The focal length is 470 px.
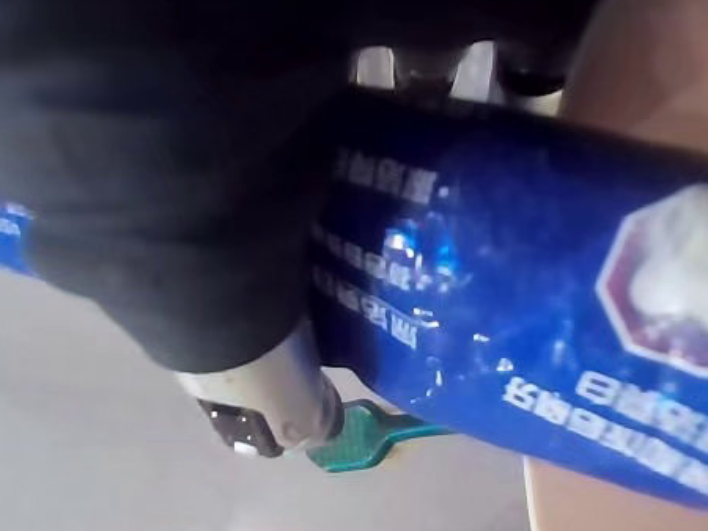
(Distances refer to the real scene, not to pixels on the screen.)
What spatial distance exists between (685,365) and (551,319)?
0.017 m

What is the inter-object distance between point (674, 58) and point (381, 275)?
2.76 inches

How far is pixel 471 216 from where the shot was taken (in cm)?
7.2

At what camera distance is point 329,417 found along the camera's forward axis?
0.104m

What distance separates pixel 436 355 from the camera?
0.080m

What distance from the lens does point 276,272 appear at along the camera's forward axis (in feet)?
0.233

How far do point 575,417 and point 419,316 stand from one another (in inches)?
1.10

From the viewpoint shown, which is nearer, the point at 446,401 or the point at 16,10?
the point at 16,10

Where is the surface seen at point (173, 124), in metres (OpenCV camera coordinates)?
(-0.019, -0.015, 0.052)

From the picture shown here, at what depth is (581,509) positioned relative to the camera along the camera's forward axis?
0.124 meters

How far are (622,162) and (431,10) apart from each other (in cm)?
3.4

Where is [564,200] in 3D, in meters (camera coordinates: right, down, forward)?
(0.029, -0.009, 0.068)

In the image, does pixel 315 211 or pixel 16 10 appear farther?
pixel 315 211

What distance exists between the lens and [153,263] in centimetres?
6.1

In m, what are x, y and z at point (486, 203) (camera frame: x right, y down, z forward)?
(0.019, -0.009, 0.071)

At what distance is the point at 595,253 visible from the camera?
66 millimetres

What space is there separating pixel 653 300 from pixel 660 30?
0.058m

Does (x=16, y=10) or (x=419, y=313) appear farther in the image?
(x=419, y=313)

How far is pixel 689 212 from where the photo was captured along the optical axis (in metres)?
0.065

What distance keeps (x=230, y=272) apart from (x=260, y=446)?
0.168 feet

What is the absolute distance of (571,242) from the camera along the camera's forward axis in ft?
0.220
